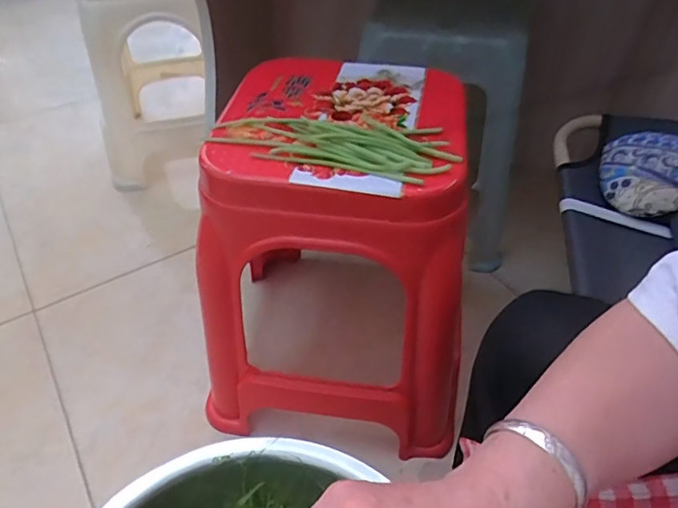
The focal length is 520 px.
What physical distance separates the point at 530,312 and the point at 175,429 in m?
0.63

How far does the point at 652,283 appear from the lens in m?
0.33

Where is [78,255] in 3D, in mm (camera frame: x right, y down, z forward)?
(-570, 3, 1128)

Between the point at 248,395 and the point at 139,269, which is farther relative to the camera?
the point at 139,269

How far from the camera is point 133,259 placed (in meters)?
1.12

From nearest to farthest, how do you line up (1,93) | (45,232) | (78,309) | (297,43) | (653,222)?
(653,222), (78,309), (45,232), (297,43), (1,93)

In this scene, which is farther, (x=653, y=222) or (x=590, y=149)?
(x=590, y=149)

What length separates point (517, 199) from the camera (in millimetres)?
1300

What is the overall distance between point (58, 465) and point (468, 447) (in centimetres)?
63.0

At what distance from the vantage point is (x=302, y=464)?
0.47 meters

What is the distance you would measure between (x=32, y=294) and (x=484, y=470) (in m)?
1.05

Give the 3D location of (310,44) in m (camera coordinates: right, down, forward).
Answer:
(-0.070, -0.513, 1.262)

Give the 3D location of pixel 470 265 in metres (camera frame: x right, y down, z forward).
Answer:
(0.275, 0.024, 1.083)

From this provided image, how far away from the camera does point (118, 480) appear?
78.5 cm

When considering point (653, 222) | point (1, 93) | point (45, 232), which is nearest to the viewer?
point (653, 222)

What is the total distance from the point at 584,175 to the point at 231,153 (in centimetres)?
47.8

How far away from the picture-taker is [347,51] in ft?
4.00

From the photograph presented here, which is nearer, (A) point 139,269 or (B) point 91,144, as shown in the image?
(A) point 139,269

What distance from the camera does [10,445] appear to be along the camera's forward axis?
79.2 centimetres

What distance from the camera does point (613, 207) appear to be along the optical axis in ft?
2.25

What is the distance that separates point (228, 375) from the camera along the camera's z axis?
0.73m

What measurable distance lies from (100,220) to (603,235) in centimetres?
103.1

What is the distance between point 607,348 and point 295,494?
0.33 m
